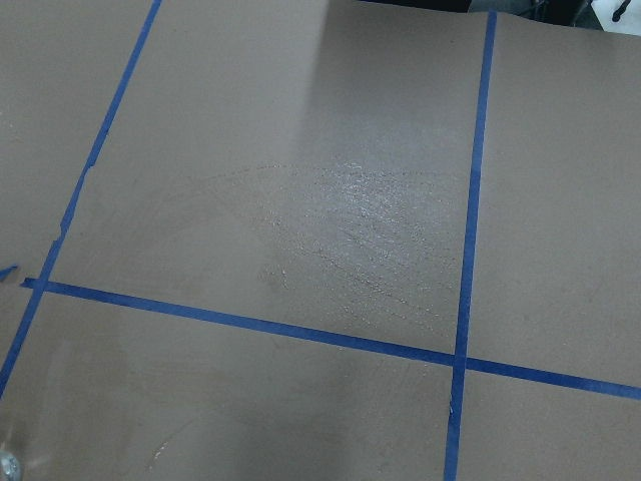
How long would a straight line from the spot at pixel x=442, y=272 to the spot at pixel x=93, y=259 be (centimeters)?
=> Roughly 33.9 cm in a straight line.
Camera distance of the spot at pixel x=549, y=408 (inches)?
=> 15.6 in, roughly.
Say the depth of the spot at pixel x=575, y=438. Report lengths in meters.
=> Approximately 0.387 m.
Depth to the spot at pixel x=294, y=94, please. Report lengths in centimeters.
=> Roughly 51.4 cm from the viewpoint.
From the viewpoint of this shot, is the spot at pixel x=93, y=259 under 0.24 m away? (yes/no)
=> No.
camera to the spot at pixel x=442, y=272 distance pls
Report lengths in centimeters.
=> Estimated at 44.0 cm.
